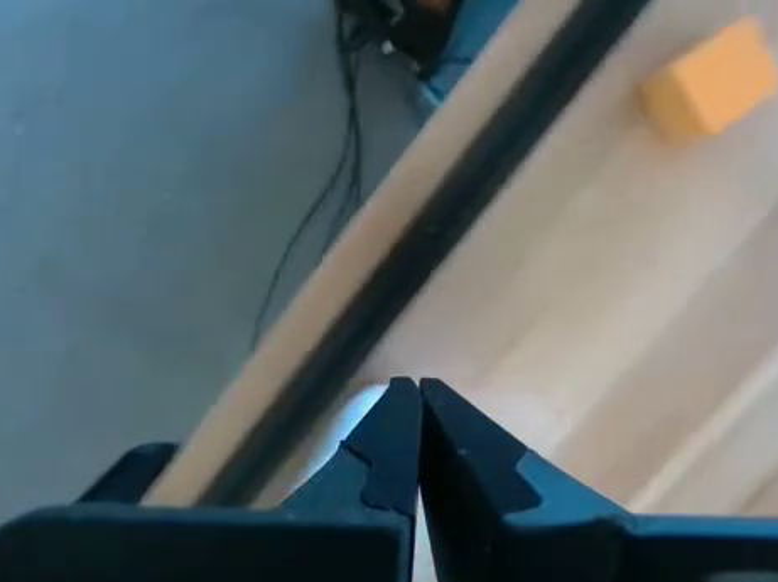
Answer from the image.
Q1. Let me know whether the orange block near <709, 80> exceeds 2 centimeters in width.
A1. Yes.

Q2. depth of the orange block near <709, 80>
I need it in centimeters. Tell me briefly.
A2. Looking through the camera, the orange block near <709, 80> is about 19.7 centimeters away.

